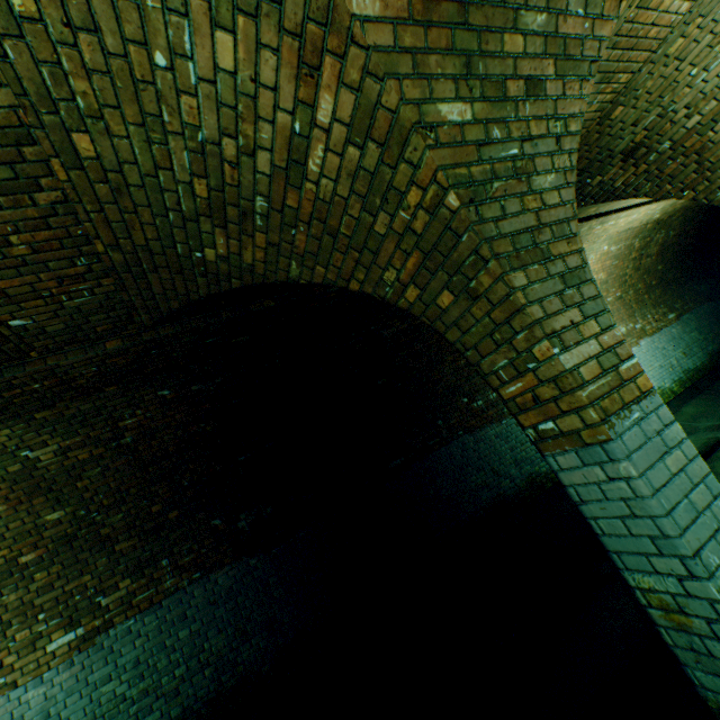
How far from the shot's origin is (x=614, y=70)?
3404mm

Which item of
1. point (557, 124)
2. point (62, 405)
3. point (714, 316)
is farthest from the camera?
point (714, 316)

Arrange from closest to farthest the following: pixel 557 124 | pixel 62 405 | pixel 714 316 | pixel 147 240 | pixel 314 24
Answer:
1. pixel 314 24
2. pixel 557 124
3. pixel 147 240
4. pixel 62 405
5. pixel 714 316

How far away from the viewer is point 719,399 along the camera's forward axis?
28.8 ft

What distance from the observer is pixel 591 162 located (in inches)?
179

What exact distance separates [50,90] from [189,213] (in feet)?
2.73

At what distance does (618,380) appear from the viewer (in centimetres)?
182

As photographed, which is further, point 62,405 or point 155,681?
point 155,681

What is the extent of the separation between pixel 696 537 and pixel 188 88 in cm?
311

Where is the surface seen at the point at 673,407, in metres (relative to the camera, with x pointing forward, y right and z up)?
(8.96, 7.80, -1.19)

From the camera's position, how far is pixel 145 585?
4.87 m

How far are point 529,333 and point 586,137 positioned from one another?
12.6 feet

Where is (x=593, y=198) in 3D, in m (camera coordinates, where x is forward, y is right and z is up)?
(5.04, 3.27, 2.26)

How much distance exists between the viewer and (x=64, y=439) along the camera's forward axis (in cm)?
436

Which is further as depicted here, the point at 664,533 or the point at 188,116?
the point at 188,116

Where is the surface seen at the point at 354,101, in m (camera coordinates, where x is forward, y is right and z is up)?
(1.61, -0.02, 1.16)

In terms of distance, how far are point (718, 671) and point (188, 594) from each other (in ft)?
18.1

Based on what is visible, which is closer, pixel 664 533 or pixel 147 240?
pixel 664 533

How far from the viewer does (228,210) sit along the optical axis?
2.36m

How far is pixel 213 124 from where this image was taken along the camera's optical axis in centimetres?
186

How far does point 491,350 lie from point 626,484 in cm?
90

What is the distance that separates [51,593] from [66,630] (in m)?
0.50

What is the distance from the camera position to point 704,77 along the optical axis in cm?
370
